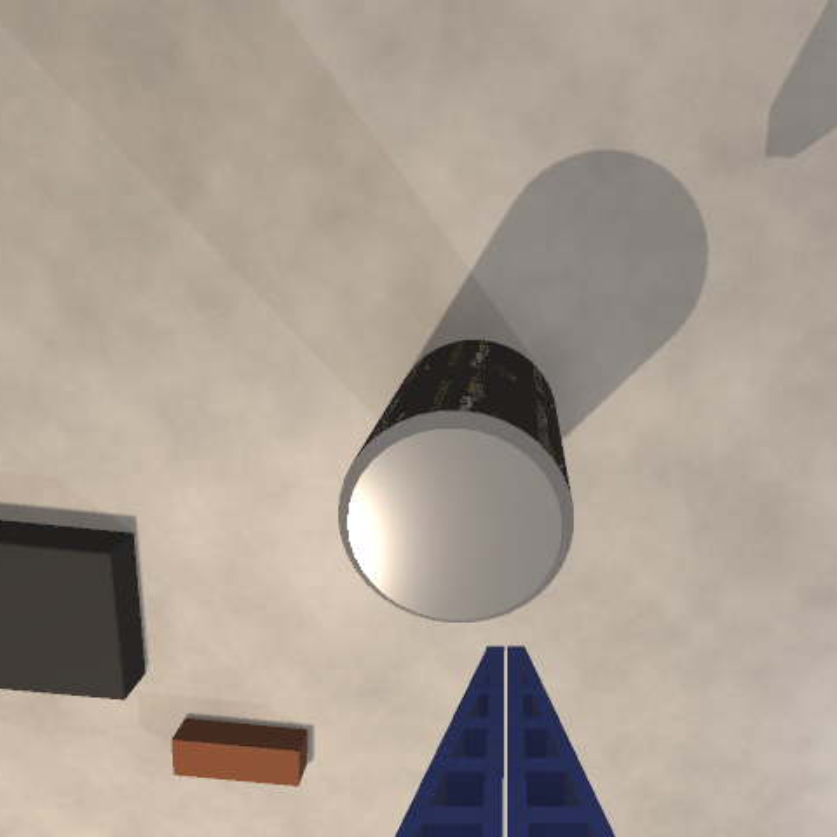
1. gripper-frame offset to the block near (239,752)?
5.7 in to the left, 6.8 in down and 6.4 in forward.
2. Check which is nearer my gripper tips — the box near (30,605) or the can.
It's the can.
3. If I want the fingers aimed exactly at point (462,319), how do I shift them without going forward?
0.8 in to the left and 2.2 in up, roughly.
